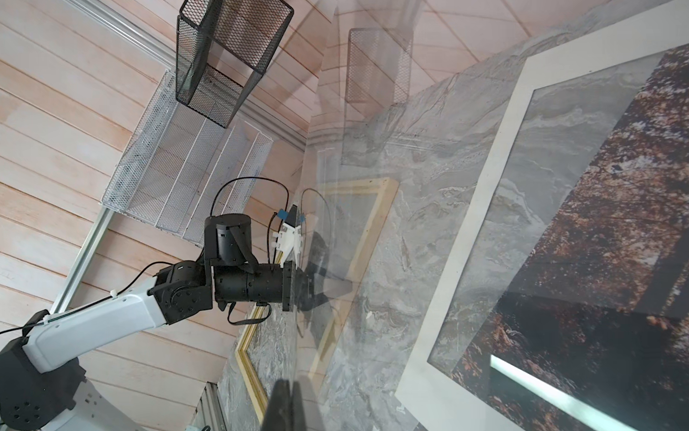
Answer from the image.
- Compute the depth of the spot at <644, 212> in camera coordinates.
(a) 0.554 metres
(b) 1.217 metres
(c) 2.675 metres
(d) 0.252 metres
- d
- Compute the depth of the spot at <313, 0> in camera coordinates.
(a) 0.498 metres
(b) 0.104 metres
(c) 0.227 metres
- a
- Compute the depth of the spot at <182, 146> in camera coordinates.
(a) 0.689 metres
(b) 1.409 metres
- a
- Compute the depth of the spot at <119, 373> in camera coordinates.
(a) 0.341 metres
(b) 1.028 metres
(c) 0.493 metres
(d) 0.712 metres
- d
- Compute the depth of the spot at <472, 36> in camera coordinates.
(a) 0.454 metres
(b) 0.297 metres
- a
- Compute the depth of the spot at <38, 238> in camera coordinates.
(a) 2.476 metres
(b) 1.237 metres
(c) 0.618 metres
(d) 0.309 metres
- c
